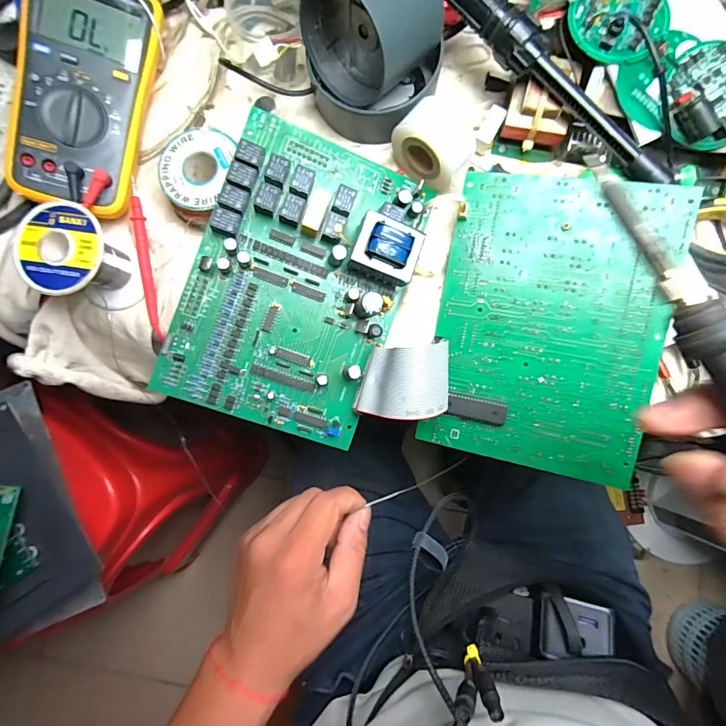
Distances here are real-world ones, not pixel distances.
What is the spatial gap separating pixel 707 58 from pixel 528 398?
275mm

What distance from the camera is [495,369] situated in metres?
0.32

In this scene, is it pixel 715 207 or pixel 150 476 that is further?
pixel 150 476

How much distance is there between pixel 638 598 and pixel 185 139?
62.2cm

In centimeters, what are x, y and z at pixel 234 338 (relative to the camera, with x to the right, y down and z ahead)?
(-9.8, -1.9, 31.3)

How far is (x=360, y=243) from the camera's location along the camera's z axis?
30.0 cm

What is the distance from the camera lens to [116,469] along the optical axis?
1.865 ft

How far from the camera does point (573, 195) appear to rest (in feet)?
0.98

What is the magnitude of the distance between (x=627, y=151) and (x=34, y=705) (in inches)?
60.01

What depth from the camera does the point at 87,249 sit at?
0.920 feet

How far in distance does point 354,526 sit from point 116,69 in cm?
39.0

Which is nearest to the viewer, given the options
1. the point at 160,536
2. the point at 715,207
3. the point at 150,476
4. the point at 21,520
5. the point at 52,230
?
the point at 52,230

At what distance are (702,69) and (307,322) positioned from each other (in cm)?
34.1

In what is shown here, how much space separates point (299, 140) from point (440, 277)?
15.5 cm

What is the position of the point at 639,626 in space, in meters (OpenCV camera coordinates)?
(0.289, 0.275, 0.426)

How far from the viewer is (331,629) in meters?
0.26

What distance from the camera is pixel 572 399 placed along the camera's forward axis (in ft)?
1.01

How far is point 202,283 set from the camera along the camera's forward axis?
1.007 ft

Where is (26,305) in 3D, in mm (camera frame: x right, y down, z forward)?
(-288, -49, 349)

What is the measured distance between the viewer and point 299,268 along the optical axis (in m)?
0.32

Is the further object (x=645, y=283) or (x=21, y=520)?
(x=21, y=520)

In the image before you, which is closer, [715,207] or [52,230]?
[52,230]

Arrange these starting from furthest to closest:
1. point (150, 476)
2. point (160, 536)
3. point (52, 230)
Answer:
point (160, 536) → point (150, 476) → point (52, 230)
